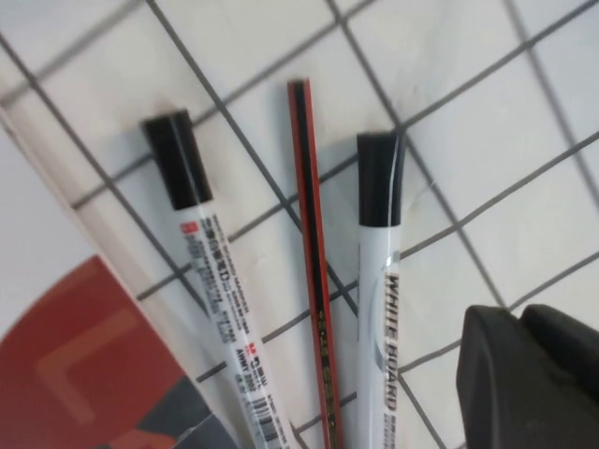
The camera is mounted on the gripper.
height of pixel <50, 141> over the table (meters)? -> 0.000 metres
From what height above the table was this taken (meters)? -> 0.195 metres
